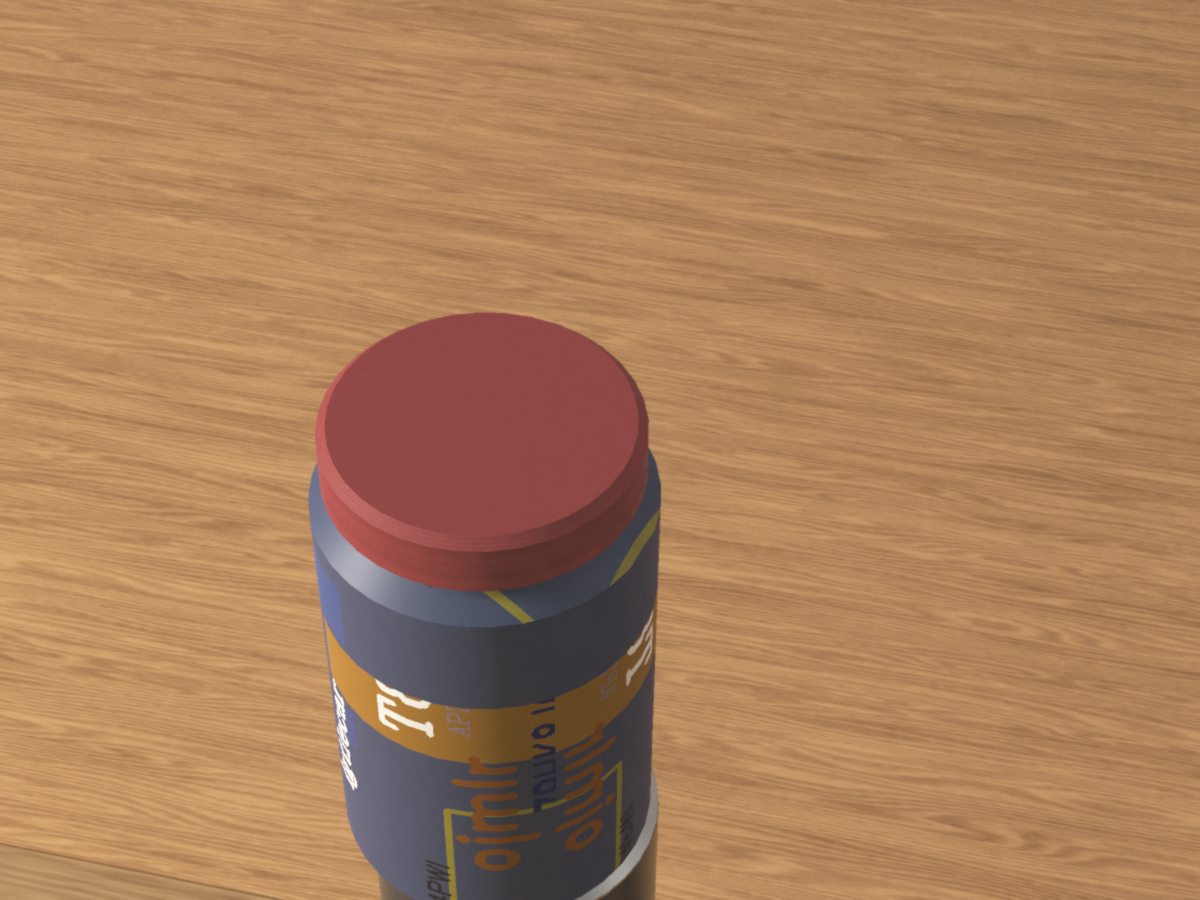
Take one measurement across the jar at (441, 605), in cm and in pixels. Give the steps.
Real size ≈ 6.6 cm
Edge pixels: (321, 605), (656, 605)
Apparent size = 656 - 321 = 335 px
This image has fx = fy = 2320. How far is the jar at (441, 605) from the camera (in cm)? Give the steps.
Depth = focal length * real size / apparent size = 2320 * 6.6 / 335 = 45.7 cm
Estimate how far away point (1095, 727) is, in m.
1.612
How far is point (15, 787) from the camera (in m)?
1.572
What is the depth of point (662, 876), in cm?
152.5
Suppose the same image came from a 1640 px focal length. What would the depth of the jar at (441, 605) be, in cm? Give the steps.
Depth = focal length * real size / apparent size = 1640 * 6.6 / 335 = 32.3 cm
